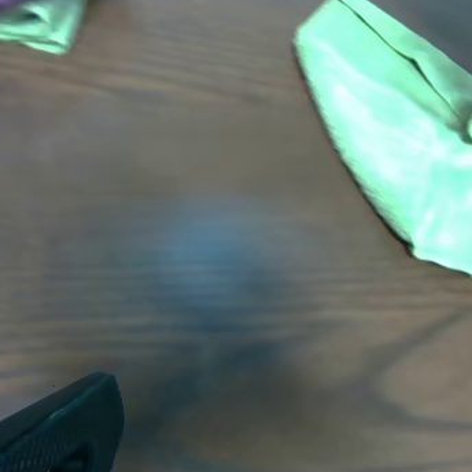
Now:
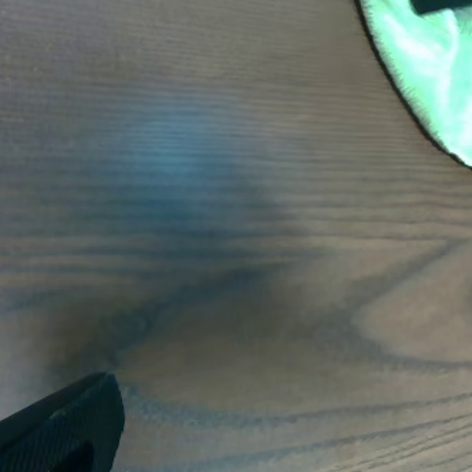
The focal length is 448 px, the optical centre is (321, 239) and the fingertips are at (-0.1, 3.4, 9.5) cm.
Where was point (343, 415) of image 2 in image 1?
out of view
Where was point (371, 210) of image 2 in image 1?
[380, 284]
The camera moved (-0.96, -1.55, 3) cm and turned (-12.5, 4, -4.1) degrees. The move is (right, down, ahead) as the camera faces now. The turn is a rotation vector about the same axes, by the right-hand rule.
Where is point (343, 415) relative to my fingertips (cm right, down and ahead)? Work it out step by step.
In image 1: out of view, so can't triangulate
Depth by eye ≈ 20.9 cm
Right of the camera = (x - centre x) * depth / focal length = (343 - 321) * 20.9 / 448 = 1.0 cm
Down from the camera = (y - centre y) * depth / focal length = (415 - 239) * 20.9 / 448 = 8.2 cm
From the fingertips = (right, down, depth) - fingertips = (1.0, 8.2, 20.9) - (-0.1, 3.4, 9.5) = (1.1, 4.8, 11.4) cm
Between the fingers? no
